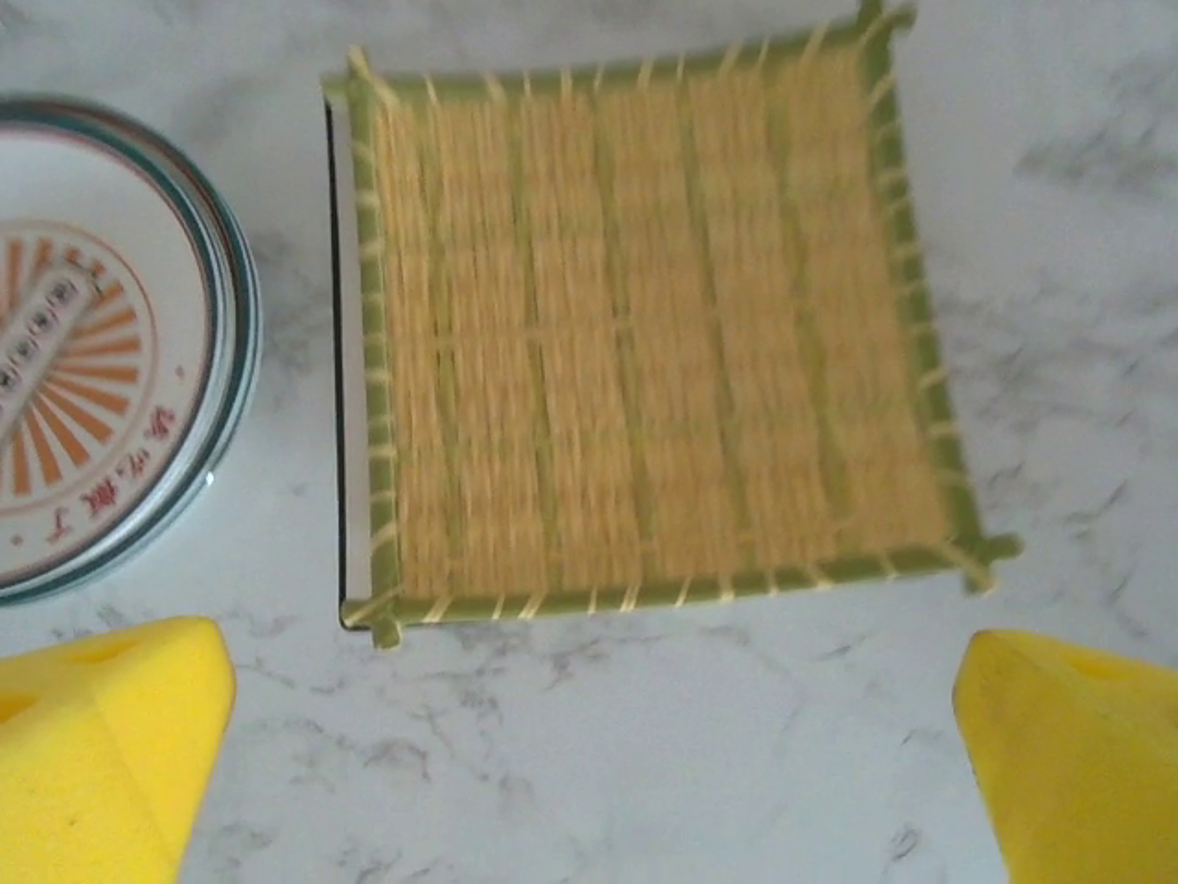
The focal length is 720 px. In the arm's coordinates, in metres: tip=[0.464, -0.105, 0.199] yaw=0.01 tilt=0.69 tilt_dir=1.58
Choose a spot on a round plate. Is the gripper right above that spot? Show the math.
Round plate: pixel (92, 433)
Spot straight below the gripper: (597, 604)
Offset right in the image ≈ -0.185 m
Offset up in the image ≈ 0.058 m
Image right, in the arm's axes = (cos(yaw), sin(yaw)) = (cos(0.01), sin(0.01)) = (1.000, 0.010)
Image up, in the arm's axes = (-sin(yaw), cos(yaw)) = (-0.010, 1.000)
Move = offset right × image right + offset up × image up = -0.185 × (1.000, 0.010) + 0.058 × (-0.010, 1.000) = (-0.186, 0.056) m
New position = tip + move = (0.464, -0.105) + (-0.186, 0.056) = (0.278, -0.049) m
Length of the move = √((-0.186)² + 0.056²) = 0.194 m
Lined up (within 0.02 m)? 0.194 ≥ 0.02, so no
